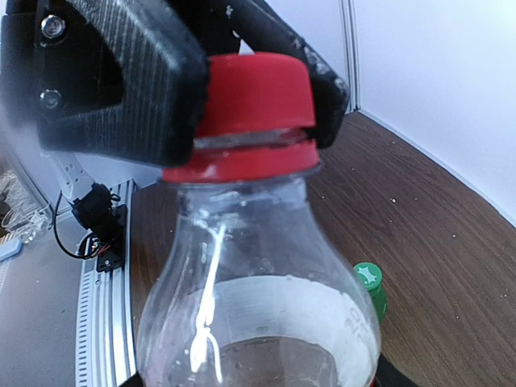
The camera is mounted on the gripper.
> Using the usual image convention with the origin at the top-left corner, which has a smaller row index: the red-label bottle seen at column 258, row 314 or the red cap seen at column 254, row 89?
the red cap
> If a level laser beam moves downward across the image from its top, which of the red-label bottle seen at column 258, row 314 or the red cap seen at column 254, row 89 does it cross first?
the red cap
